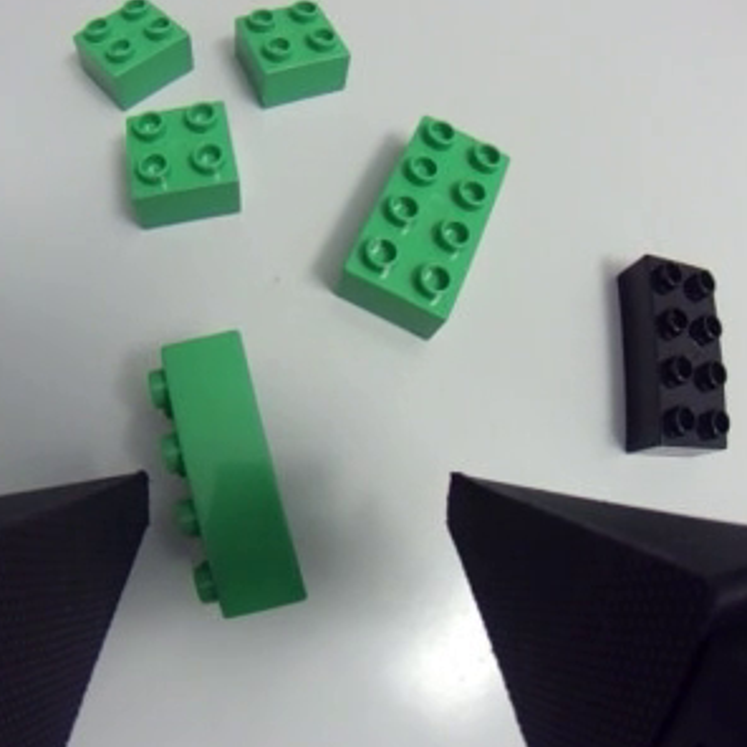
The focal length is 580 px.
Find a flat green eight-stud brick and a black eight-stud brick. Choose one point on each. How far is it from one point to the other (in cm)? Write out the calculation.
Flat green eight-stud brick: pixel (422, 225), depth ≈ 15.8 cm
Black eight-stud brick: pixel (680, 354), depth ≈ 15.0 cm
Offset across the image ≈ 9.0 cm
Depth offset = 15.8 - 15.0 = 0.8 cm
Total distance = √(offset across the image² + depth offset²) = √(9.0² + 0.8²) = 9.0 cm
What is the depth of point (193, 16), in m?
0.202
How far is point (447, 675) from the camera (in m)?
0.139
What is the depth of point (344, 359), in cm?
16.4
